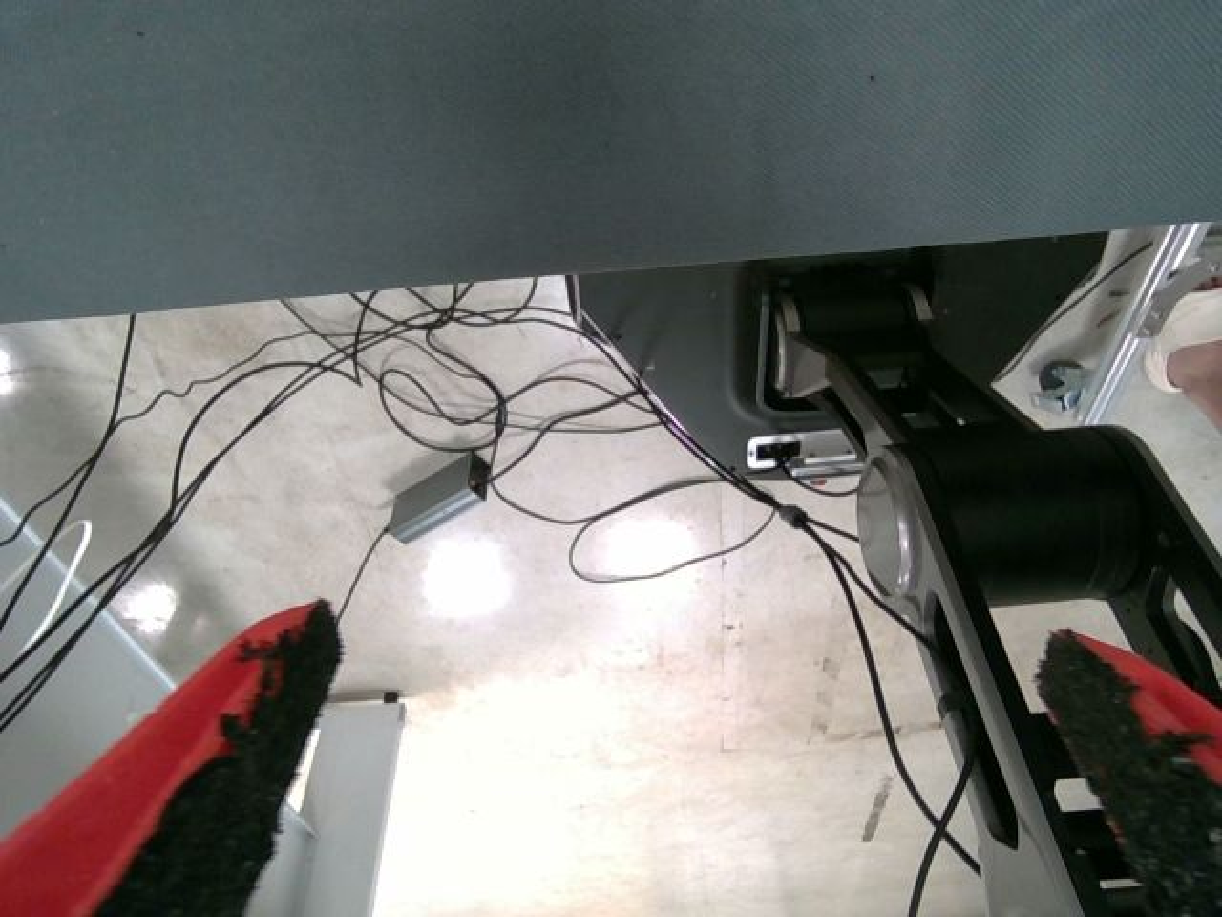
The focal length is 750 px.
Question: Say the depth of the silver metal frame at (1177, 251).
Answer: 103.2 cm

